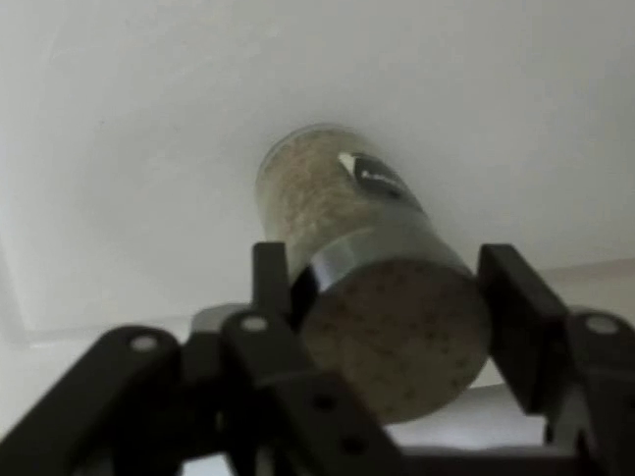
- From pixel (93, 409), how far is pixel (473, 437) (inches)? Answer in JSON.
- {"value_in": 11}
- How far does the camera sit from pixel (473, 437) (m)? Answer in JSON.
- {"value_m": 0.34}
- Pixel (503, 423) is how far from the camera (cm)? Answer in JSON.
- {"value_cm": 34}
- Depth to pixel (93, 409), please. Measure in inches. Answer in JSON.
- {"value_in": 4}
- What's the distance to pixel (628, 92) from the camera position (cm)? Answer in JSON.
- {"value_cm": 25}
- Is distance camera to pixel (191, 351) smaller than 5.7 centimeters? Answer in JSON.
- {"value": false}
